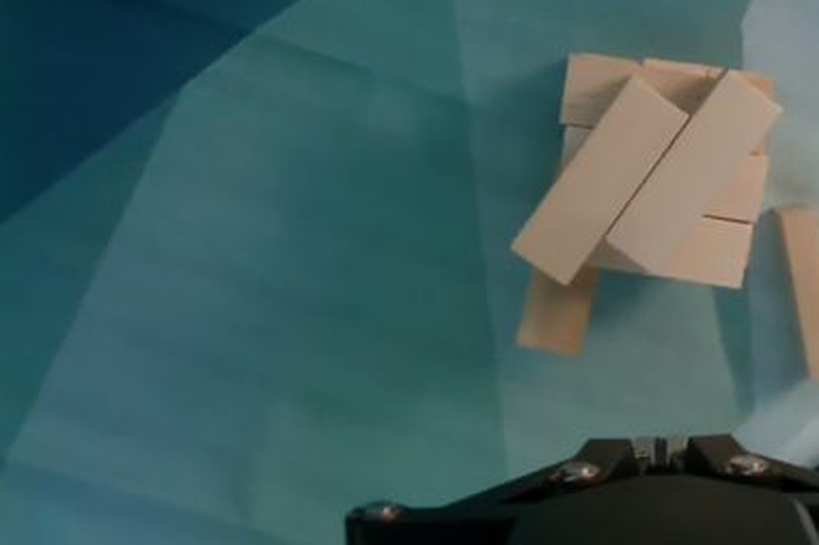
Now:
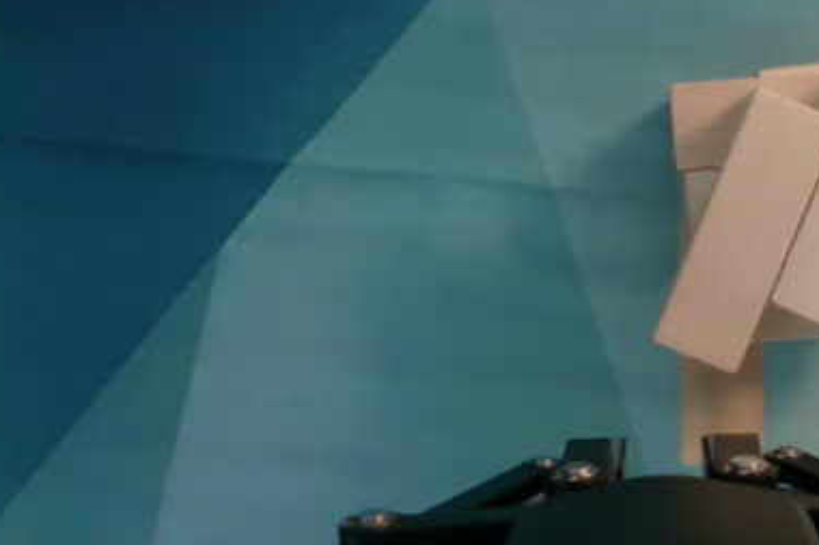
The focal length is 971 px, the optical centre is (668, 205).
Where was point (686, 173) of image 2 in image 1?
[566, 126]
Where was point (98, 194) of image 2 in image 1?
[84, 21]
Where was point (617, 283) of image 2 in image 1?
[503, 193]
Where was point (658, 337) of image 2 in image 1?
[514, 246]
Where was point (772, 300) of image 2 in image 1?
[605, 238]
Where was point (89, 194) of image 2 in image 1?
[76, 19]
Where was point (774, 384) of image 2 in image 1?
[606, 302]
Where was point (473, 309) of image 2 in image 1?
[380, 187]
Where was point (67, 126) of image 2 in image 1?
out of view
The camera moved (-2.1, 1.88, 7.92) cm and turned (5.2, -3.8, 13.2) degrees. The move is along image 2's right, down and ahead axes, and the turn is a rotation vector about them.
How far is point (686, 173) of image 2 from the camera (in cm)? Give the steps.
Same point in image 1: (566, 126)
Lens distortion: small
Corrected for the turn = (566, 126) rotated by (-5.2, 3.8, -13.2) degrees = (625, 232)
Shift in x = 625 − 686 = -61 px
Pixels from centre = 625 − 668 = -43 px
Depth = (focal length × move right − pixels from centre × move ahead) / shift = (971 × (-2.1) − (-43) × 7.92) / (-61) = (-2039.1 − (-340.56)) / (-61) = -1698.54 / (-61) = 27.8 cm
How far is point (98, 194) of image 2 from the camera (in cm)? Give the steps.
Same point in image 1: (84, 21)
Lens distortion: small
Corrected for the turn = (84, 21) rotated by (-5.2, 3.8, -13.2) degrees = (156, 240)
Shift in x = 156 − 98 = 58 px
Pixels from centre = 156 − 668 = -512 px
Depth = (focal length × move right − pixels from centre × move ahead) / shift = (971 × (-2.1) − (-512) × 7.92) / 58 = (-2039.1 − (-4055.04)) / 58 = 2015.94 / 58 = 34.8 cm
